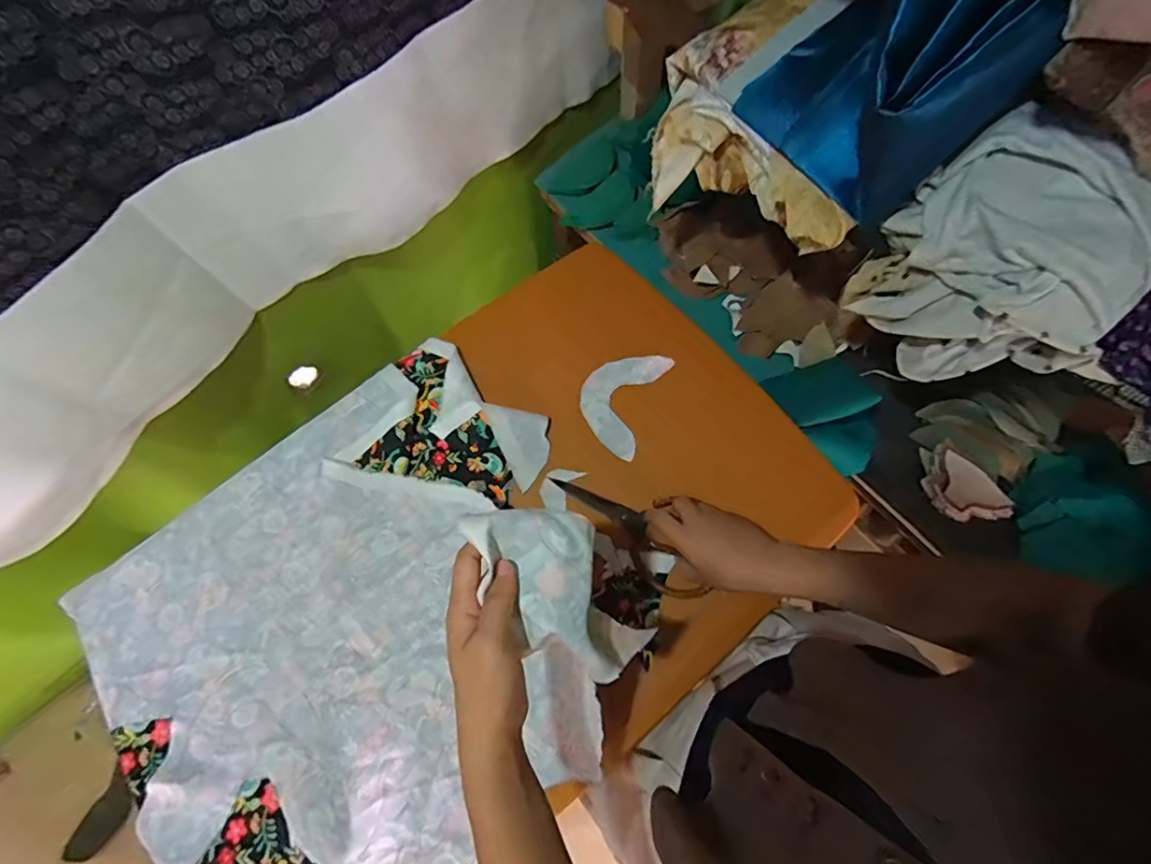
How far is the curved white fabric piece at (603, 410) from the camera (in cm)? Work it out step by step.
Edges: (663, 355), (619, 458)
Physical size ~ 13.1 cm
Size in pixels = sqrt((663 - 619)**2 + (458 - 355)**2) = 112 px
Focal length ~ 530 px
Distance from the camera = focal length * physical size / size in pixels = 530 * 13.1 / 112 = 62.0 cm
